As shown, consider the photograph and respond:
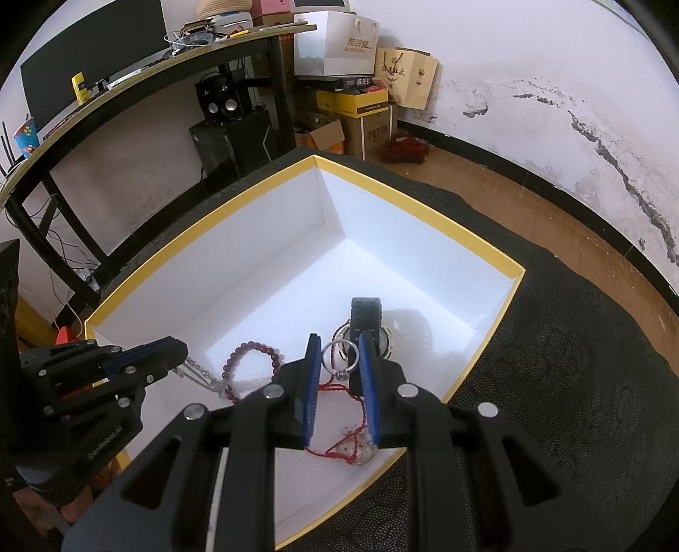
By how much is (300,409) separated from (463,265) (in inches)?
7.13

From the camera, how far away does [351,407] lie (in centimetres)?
21.0

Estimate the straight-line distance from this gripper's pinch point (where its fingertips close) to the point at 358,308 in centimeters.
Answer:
7.9

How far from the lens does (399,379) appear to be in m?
0.090

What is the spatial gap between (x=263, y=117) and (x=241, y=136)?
11.5 cm

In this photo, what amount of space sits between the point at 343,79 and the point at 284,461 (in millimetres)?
1197

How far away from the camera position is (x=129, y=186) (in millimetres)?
843

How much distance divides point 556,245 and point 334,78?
47.72 inches

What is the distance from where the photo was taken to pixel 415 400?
0.073 meters

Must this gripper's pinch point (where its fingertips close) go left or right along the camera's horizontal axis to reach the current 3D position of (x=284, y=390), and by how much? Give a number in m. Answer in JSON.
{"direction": "left", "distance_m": 0.020}

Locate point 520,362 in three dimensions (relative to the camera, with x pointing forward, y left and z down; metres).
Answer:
(0.217, -0.189, 0.089)

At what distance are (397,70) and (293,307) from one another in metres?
1.395

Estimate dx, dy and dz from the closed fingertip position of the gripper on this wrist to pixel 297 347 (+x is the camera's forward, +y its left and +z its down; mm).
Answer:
(119, 44, 31)

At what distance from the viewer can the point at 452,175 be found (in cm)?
118.7

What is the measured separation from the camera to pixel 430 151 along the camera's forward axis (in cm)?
134.2

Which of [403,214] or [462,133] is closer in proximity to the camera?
[403,214]

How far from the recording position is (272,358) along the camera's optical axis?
0.790 ft

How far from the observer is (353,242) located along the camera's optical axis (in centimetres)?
32.2

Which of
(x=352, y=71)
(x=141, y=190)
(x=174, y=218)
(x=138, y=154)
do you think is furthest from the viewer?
(x=174, y=218)

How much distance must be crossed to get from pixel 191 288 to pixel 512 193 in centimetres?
142.0

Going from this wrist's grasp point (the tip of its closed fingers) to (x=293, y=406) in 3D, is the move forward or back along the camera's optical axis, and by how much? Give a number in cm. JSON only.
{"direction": "back", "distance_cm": 5.4}

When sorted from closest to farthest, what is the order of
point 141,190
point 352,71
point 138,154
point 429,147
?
1. point 138,154
2. point 141,190
3. point 352,71
4. point 429,147

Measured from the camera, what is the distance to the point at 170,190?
1034 mm

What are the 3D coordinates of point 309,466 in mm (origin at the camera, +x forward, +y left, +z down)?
(179, 27, 161)

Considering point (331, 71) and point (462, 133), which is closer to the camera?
point (331, 71)

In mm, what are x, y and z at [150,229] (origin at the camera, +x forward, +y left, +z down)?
(1042, 959, -248)

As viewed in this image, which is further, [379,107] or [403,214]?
[379,107]
